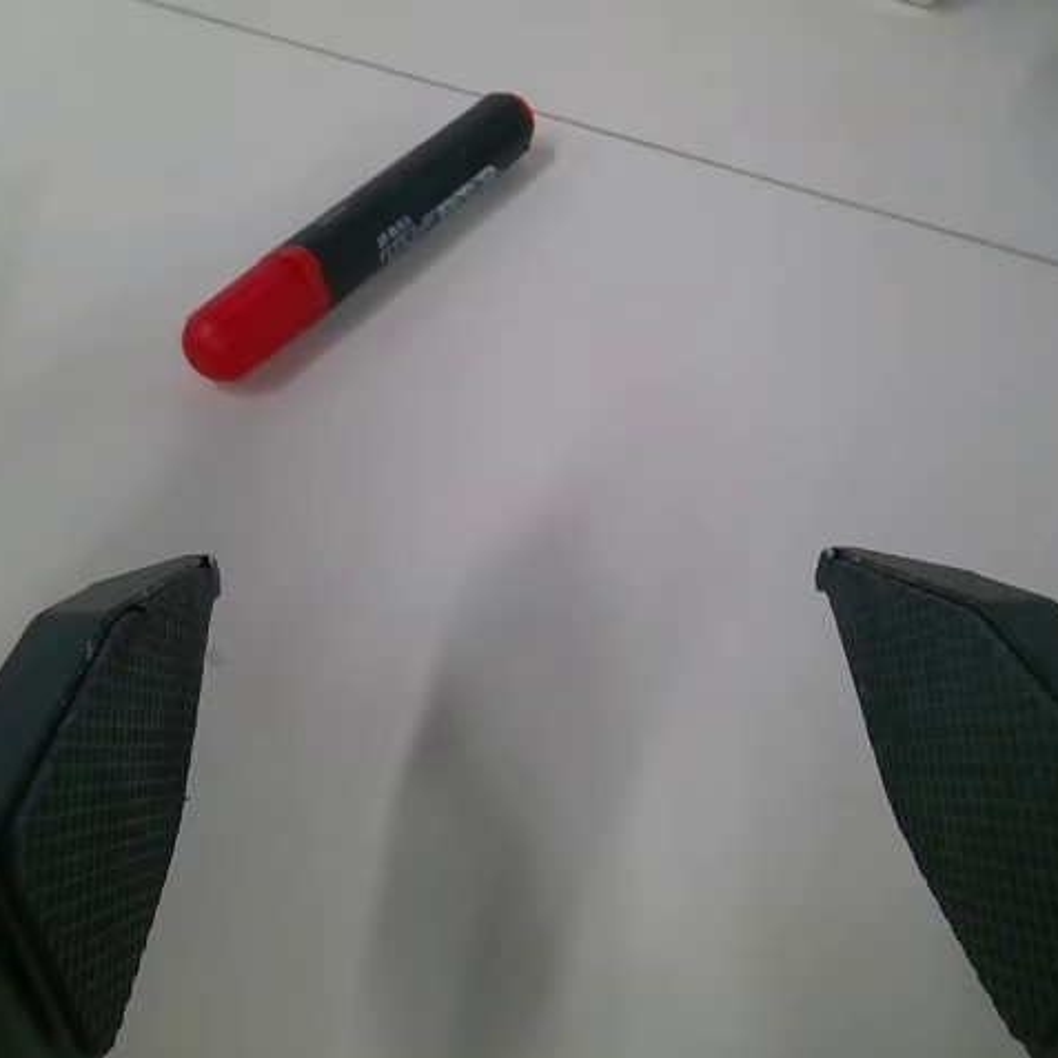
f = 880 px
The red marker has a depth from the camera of 19.8 centimetres.
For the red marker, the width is 1.7 centimetres.
